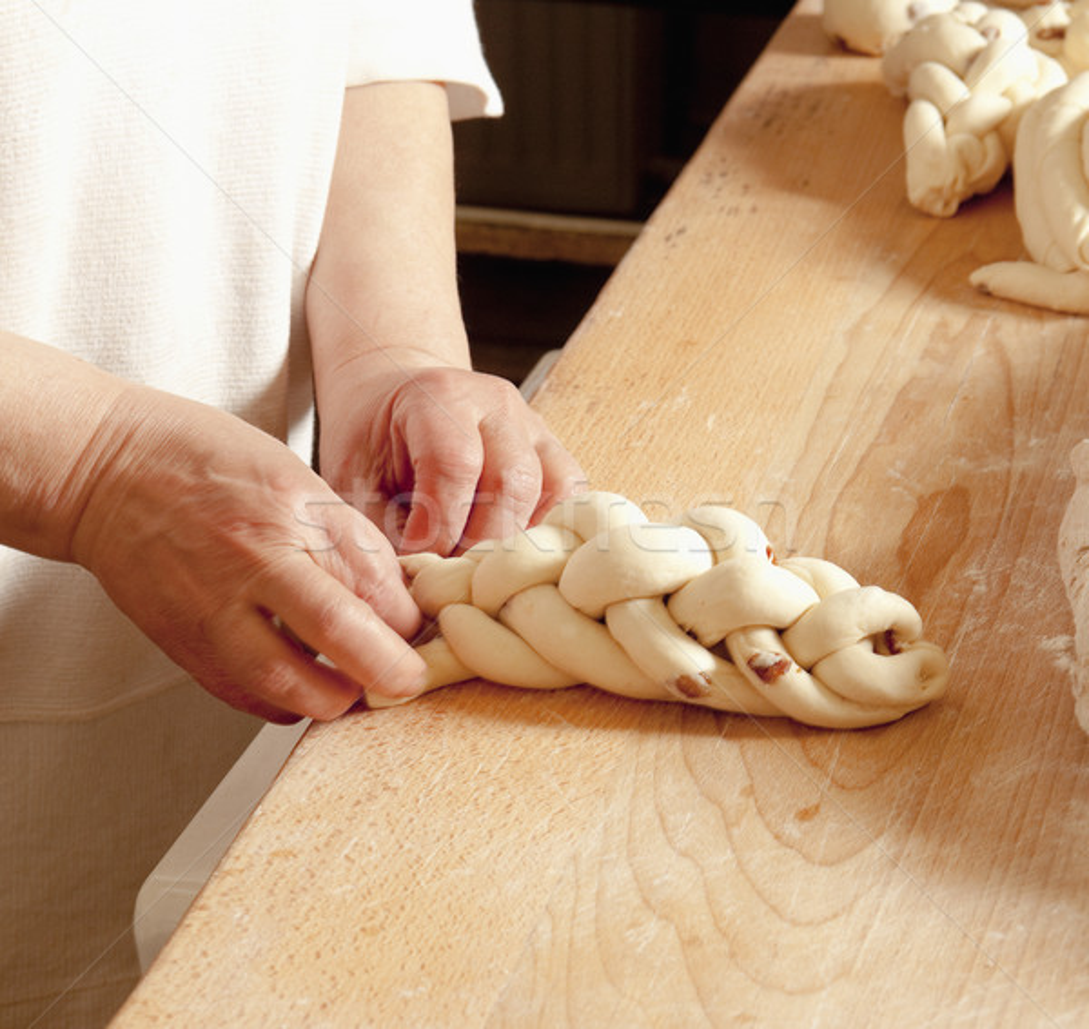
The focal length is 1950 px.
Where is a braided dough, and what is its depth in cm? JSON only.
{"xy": [674, 617], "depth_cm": 83.6}
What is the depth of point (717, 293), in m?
1.114
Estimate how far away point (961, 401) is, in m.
1.013
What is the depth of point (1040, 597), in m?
0.873
